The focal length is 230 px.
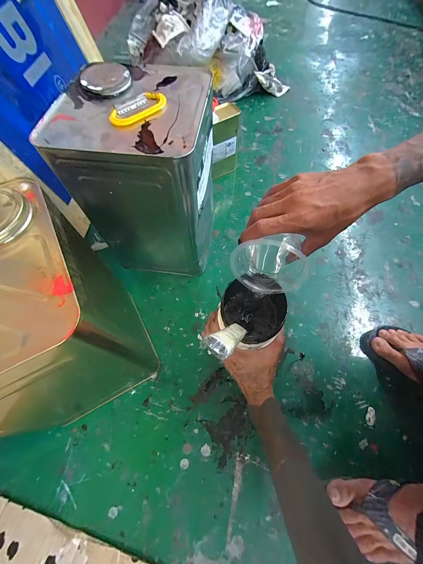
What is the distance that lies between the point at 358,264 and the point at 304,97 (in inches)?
32.34

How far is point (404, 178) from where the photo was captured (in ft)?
0.89

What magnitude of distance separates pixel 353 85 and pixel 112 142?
4.124ft

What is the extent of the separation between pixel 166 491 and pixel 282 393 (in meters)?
0.29

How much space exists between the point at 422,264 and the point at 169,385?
2.400 ft

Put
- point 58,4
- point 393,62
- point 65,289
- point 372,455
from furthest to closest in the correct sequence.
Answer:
point 393,62 → point 58,4 → point 372,455 → point 65,289

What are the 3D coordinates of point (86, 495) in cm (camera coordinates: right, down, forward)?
(-22.8, 39.0, 41.9)

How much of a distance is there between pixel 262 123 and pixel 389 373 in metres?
0.93

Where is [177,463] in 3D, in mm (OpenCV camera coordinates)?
(-66, 349, 442)

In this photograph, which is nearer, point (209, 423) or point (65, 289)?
point (65, 289)

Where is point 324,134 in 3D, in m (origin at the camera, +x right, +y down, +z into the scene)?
(0.426, -0.556, 0.862)

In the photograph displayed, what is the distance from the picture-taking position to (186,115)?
0.35m

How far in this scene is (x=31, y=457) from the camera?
0.44 metres

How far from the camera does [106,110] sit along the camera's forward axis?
0.37 m

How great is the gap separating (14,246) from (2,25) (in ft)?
1.75

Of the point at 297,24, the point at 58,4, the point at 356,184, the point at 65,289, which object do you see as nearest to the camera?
the point at 65,289

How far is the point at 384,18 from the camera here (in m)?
1.26

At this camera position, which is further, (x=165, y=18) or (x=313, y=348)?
(x=165, y=18)

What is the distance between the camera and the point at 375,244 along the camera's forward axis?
0.65 m

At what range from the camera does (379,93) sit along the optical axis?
1.00 m

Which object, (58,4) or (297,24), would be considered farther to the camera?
(297,24)

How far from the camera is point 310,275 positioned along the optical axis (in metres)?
0.61

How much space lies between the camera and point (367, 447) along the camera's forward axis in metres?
0.45
